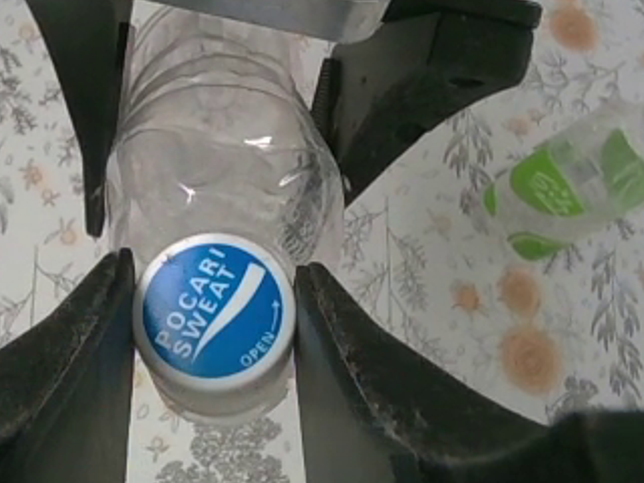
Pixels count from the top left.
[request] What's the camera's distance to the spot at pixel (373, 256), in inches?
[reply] ~19.7 inches.
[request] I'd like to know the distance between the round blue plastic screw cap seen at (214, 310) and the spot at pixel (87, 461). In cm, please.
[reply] ~4.6 centimetres.
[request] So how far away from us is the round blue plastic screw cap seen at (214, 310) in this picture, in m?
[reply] ~0.134 metres.
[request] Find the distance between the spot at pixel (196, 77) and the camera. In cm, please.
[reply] ~18.6 centimetres.
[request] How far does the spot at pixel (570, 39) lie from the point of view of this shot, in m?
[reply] ~0.611 metres.
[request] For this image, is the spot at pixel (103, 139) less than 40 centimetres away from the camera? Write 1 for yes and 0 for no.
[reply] 1
